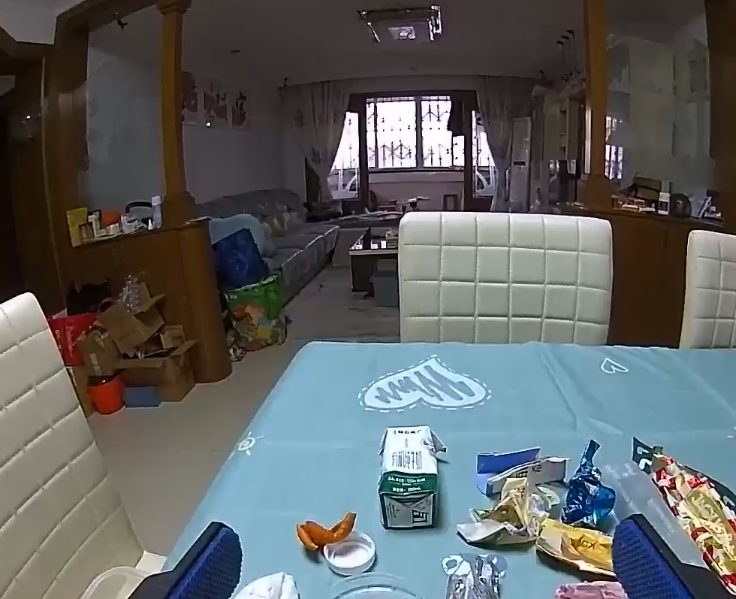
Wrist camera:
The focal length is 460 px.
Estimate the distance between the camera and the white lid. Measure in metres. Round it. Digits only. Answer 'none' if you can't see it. 0.3
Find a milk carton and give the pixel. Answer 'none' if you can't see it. (x=409, y=488)
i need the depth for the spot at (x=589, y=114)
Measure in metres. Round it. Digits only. 1.8
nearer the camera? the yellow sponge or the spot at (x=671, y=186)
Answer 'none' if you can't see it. none
